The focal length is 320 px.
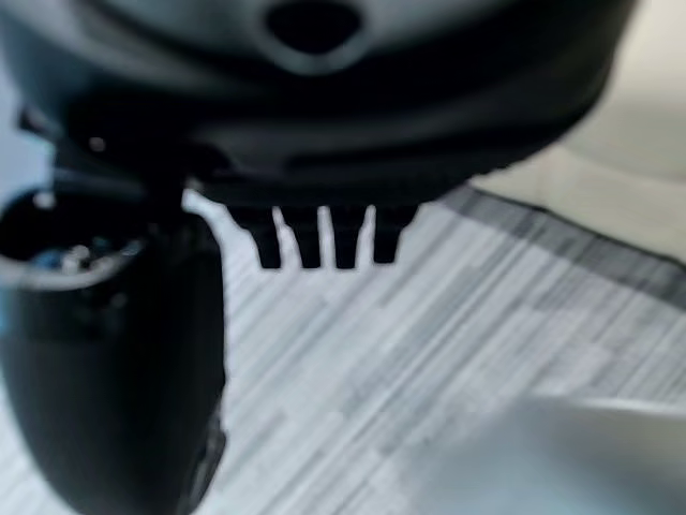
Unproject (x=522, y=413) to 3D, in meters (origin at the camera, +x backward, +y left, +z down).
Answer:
(-0.486, -0.271, 0.217)

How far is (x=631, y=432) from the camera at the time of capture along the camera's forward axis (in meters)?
0.416

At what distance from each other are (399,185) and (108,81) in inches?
1.95

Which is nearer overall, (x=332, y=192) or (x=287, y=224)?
(x=332, y=192)

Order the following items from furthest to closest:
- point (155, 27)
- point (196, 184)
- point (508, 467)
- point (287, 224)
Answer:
point (508, 467)
point (287, 224)
point (196, 184)
point (155, 27)

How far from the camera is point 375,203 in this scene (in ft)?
0.246

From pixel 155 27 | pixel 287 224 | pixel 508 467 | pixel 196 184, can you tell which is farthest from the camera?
pixel 508 467

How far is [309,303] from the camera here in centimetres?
80.7

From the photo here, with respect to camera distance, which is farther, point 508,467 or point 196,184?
point 508,467

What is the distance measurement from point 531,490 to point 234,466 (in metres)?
0.585

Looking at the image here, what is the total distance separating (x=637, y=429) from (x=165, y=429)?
57.3cm

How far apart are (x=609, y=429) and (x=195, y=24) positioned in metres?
0.593

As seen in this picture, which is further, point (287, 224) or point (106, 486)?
point (287, 224)

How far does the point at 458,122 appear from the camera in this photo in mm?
51

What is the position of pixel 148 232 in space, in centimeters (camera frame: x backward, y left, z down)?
(-5.7, 3.4, -0.6)

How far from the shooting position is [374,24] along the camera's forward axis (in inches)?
1.58

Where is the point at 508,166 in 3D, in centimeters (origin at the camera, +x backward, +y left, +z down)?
(-6.3, -3.3, -2.0)

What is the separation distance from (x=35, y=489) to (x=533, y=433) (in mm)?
1339

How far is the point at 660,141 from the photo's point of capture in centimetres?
30.4

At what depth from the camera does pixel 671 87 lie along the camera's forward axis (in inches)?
10.22

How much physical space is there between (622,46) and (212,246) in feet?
1.250

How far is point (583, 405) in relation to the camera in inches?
17.86

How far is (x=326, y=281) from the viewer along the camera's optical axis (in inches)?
31.81
